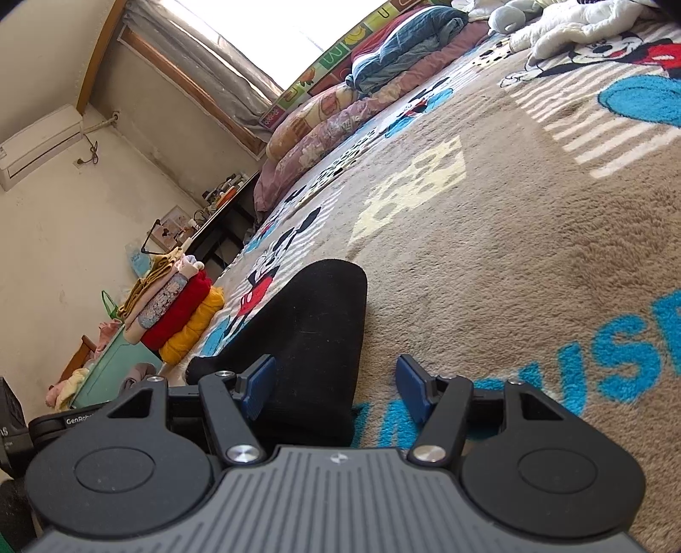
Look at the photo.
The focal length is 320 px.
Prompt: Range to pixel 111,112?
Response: 1.840 m, roughly.

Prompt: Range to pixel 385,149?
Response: 0.491 m, roughly.

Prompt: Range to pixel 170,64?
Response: 1.503 m, roughly.

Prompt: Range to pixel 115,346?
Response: 1.154 m, roughly.

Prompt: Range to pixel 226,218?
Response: 2.240 m, roughly.

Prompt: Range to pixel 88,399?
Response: 0.975 m, roughly.

